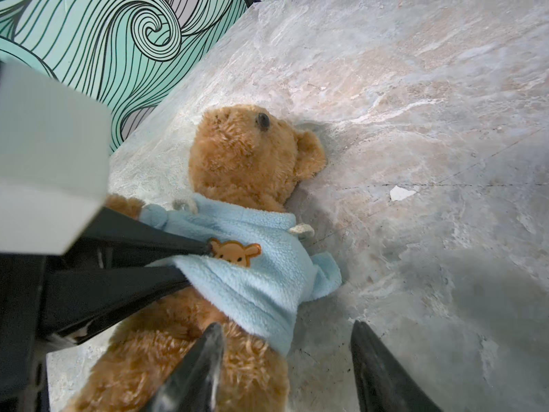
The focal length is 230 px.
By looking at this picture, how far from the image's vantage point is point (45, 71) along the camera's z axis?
46.0cm

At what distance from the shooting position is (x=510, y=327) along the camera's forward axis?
139 millimetres

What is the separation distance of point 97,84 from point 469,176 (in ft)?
2.20

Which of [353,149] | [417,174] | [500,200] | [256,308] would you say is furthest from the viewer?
[353,149]

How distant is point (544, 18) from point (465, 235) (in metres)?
0.25

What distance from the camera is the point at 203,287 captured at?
135 mm

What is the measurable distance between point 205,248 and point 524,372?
8.01 inches

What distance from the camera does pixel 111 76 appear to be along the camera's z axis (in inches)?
20.51

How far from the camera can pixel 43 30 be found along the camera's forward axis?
43.6 centimetres

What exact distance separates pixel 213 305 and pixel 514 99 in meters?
0.30

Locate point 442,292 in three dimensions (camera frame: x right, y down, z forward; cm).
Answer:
(12.2, 5.9, 16.3)

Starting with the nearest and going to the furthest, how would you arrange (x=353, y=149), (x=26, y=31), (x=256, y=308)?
(x=256, y=308), (x=353, y=149), (x=26, y=31)

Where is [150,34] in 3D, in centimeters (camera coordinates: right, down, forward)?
(-28.0, -36.3, 53.4)

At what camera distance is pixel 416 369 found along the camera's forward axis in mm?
151

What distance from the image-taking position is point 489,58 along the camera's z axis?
0.752 ft

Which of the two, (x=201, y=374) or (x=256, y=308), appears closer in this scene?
(x=201, y=374)

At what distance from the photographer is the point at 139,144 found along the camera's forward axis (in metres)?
0.50

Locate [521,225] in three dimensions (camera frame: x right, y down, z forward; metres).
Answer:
(0.179, 0.013, 0.159)

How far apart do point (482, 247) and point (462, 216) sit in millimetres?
26

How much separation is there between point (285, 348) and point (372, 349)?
0.08 meters

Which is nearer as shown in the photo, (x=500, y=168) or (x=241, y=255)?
(x=241, y=255)

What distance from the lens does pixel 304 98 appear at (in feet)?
1.08

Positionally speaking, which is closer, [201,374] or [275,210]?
[201,374]
